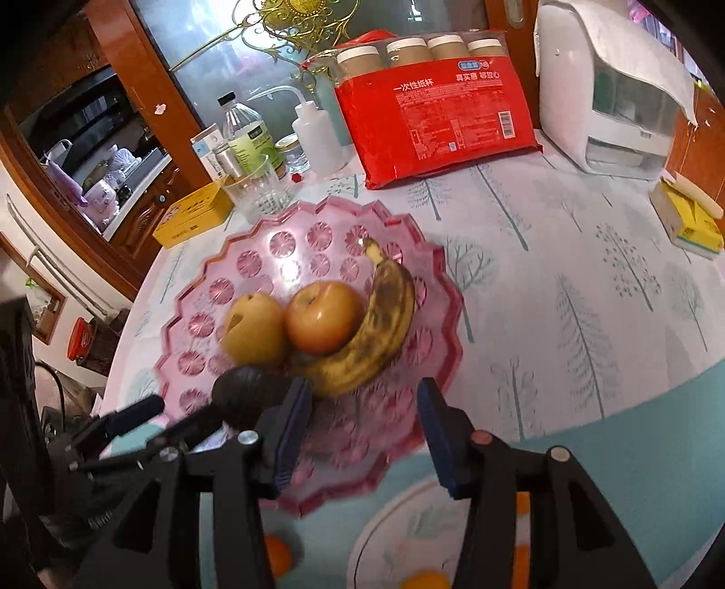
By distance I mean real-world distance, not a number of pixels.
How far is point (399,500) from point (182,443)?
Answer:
About 15.5 centimetres apart.
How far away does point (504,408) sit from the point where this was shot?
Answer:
Roughly 18.7 centimetres from the viewpoint.
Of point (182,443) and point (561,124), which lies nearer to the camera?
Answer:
Closer: point (182,443)
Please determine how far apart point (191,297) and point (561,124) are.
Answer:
Approximately 56.8 centimetres.
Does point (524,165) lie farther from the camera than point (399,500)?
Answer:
yep
